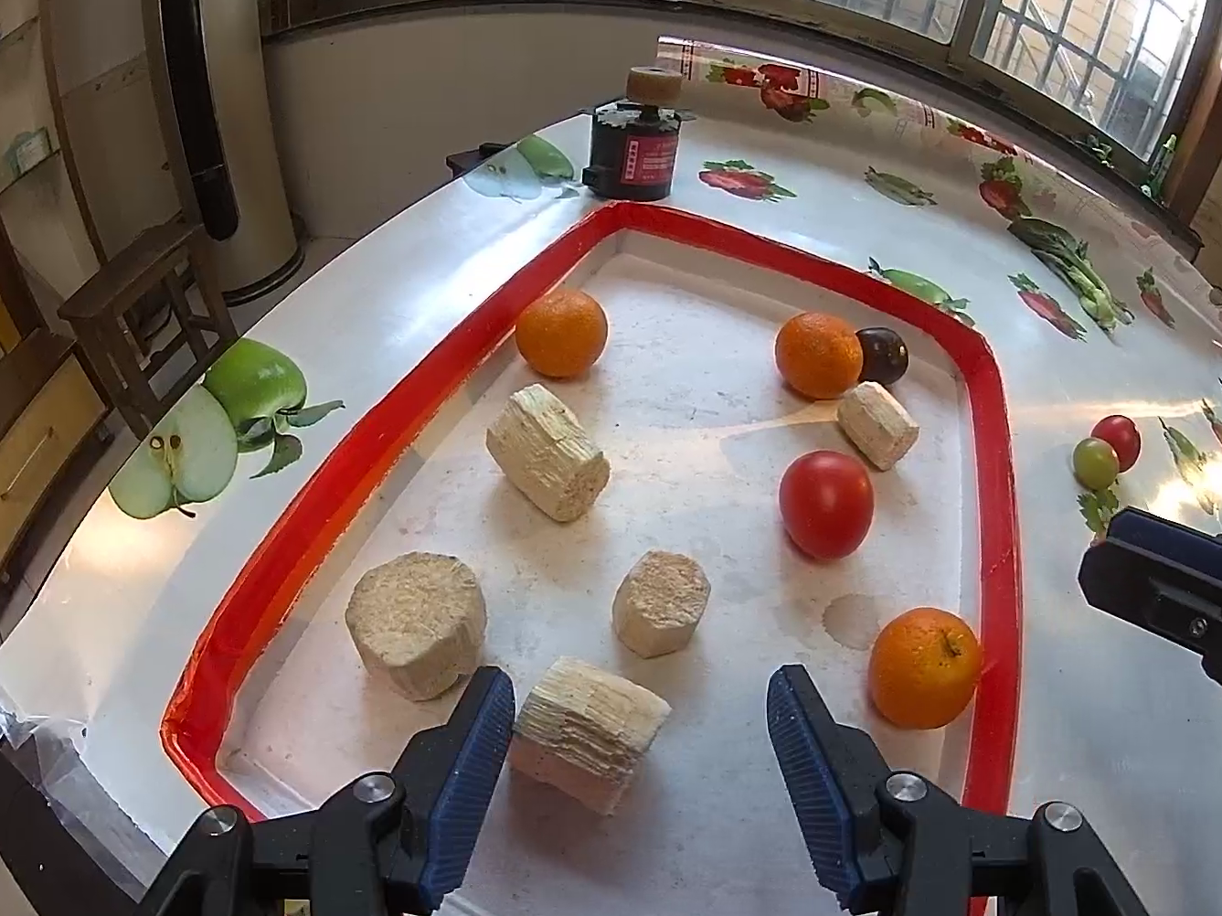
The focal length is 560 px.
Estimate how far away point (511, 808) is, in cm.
12.7
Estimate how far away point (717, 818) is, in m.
0.13
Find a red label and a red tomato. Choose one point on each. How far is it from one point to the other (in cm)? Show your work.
Red label: pixel (649, 157), depth ~ 30.1 cm
Red tomato: pixel (827, 499), depth ~ 16.3 cm
Difference in the image plane ~ 23.3 cm
Depth difference = 30.1 - 16.3 = 13.8 cm
Distance = sqrt(difference in the image plane**2 + depth difference**2) = sqrt(23.3**2 + 13.8**2) = 27.1 cm
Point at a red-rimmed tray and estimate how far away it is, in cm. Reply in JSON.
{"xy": [974, 760], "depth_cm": 13.1}
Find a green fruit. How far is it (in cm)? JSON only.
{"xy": [1096, 463], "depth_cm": 21.3}
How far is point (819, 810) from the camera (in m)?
0.08
